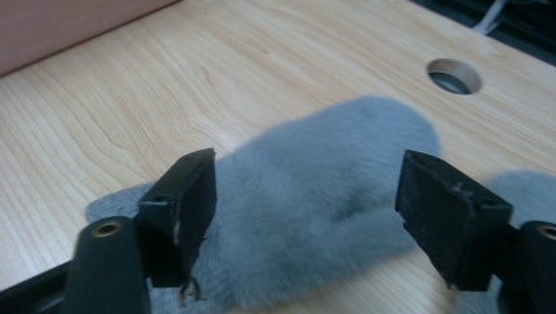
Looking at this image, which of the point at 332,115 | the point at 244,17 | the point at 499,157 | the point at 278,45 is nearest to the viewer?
the point at 332,115

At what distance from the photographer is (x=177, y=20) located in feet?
0.98

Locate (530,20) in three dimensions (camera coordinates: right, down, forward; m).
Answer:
(1.219, -0.661, 1.385)

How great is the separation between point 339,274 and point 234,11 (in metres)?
0.28

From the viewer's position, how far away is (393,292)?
0.532ft

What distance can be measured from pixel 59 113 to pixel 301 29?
23.2cm

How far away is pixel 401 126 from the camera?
0.639 feet

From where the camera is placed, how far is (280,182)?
0.543ft

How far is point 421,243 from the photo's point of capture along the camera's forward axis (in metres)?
0.09

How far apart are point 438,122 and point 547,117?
0.10 metres

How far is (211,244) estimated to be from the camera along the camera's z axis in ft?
0.47

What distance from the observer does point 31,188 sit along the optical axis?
18.9 centimetres

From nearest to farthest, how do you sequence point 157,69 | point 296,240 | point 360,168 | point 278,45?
point 296,240 → point 360,168 → point 157,69 → point 278,45

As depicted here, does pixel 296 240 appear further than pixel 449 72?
No

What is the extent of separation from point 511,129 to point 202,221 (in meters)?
0.26

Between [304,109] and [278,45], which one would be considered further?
[278,45]

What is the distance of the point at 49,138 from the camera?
0.693 feet

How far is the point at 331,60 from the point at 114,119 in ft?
0.64

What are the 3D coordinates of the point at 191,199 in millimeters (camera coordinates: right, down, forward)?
(-23, 11, 78)

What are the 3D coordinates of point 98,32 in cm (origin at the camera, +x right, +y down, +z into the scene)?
(-17.3, -12.0, 27.6)

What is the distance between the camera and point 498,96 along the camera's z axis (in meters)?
0.25

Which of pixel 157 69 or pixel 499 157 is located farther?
pixel 157 69

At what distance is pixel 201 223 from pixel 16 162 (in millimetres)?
197
